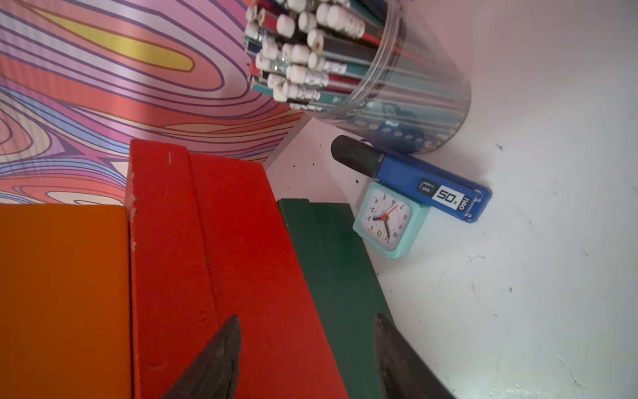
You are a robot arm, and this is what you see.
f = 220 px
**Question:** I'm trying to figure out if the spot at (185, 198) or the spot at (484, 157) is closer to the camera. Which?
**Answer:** the spot at (185, 198)

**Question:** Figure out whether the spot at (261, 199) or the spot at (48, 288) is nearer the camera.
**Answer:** the spot at (48, 288)

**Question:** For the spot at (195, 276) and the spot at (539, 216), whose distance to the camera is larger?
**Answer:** the spot at (539, 216)

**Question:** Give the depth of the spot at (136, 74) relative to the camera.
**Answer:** 0.285 metres

